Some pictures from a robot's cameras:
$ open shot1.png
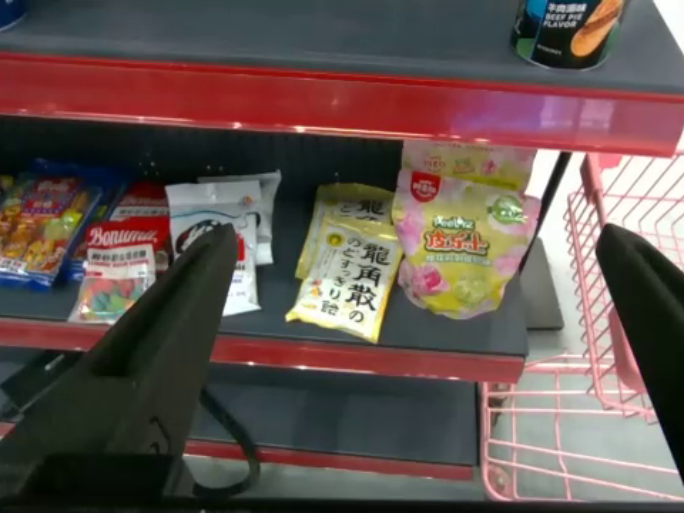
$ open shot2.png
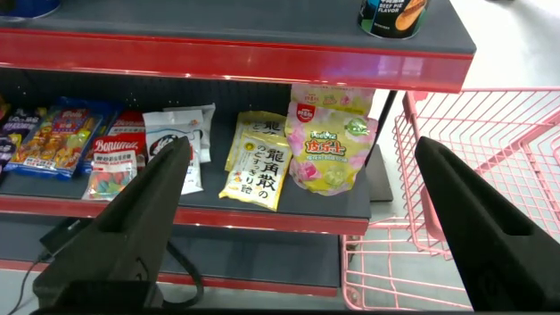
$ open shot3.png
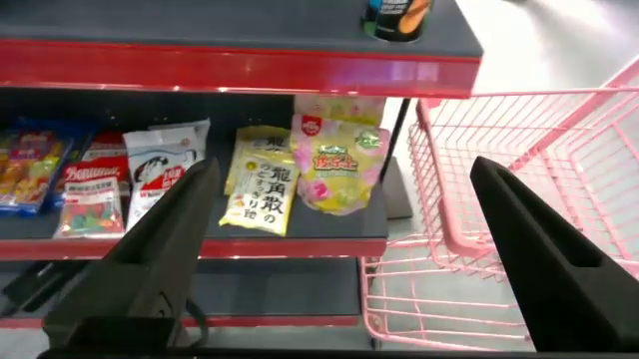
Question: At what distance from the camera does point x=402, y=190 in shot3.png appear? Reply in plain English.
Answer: The depth is 130.5 centimetres.

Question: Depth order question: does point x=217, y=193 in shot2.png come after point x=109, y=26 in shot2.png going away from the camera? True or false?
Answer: True

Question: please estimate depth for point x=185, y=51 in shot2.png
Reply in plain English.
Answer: Approximately 30.6 centimetres.

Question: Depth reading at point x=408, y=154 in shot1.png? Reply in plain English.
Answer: 60.1 centimetres from the camera.

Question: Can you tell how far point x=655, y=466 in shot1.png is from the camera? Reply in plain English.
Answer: Depth: 94.0 centimetres.

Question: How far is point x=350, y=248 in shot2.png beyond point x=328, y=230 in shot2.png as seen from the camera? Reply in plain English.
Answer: Approximately 36.6 centimetres.

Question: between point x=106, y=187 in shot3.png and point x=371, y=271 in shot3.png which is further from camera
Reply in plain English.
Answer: Point x=371, y=271 in shot3.png sits farther back.

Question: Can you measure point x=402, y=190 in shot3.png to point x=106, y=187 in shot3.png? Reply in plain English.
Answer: Close to 100.7 centimetres.

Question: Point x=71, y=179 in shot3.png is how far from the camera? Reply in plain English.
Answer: Around 64.8 centimetres.

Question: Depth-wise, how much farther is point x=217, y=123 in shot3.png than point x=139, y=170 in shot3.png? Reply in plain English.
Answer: Just about 11.6 centimetres.

